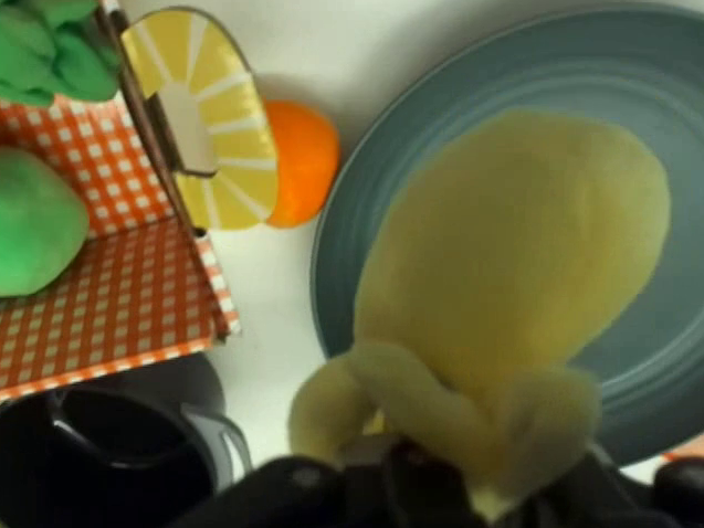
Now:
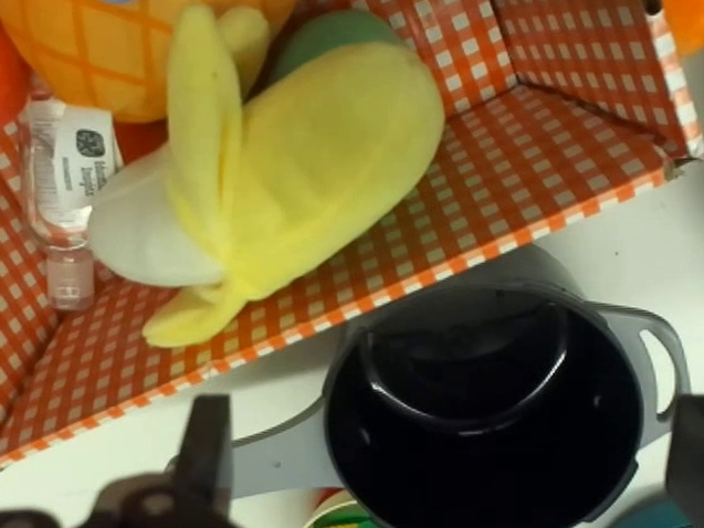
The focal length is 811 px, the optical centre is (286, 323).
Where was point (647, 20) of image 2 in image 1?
[196, 241]
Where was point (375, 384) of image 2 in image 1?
[57, 422]
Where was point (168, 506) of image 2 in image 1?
on the gripper
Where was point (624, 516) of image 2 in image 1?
out of view
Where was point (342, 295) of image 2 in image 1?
out of view
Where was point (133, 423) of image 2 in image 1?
out of view
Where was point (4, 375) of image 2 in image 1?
out of view
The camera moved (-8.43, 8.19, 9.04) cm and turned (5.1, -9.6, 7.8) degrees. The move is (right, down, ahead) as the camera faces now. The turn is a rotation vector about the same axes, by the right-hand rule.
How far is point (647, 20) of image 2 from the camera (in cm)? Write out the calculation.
Same point in image 1: (196, 241)
Lens distortion: small
Corrected for the turn = (196, 241) rotated by (-5.1, 9.6, -7.8) degrees = (327, 317)
Parallax in x = 327 - 647 = -320 px
Pixels from centre = 327 - 286 = 41 px
Depth = (focal length · move right - pixels from centre · move ahead) / parallax = (811 · (-8.43) - 41 · 9.04) / (-320) = (-6836.73 - 370.64) / (-320) = -7207.37 / (-320) = 22.5 cm
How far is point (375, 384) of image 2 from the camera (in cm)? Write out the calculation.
Same point in image 1: (57, 422)
Lens distortion: small
Corrected for the turn = (57, 422) rotated by (-5.1, 9.6, -7.8) degrees = (216, 513)
Parallax in x = 216 - 375 = -159 px
Pixels from centre = 216 - 286 = -70 px
Depth = (focal length · move right - pixels from centre · move ahead) / parallax = (811 · (-8.43) - (-70) · 9.04) / (-159) = (-6836.73 - (-632.8)) / (-159) = -6203.93 / (-159) = 39.0 cm
